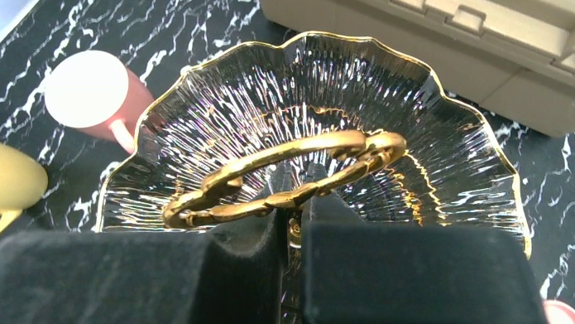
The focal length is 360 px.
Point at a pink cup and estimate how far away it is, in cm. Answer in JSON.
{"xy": [98, 95], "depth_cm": 35.7}
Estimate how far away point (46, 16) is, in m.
0.50
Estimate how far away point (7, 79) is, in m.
0.47
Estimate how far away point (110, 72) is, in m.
0.36
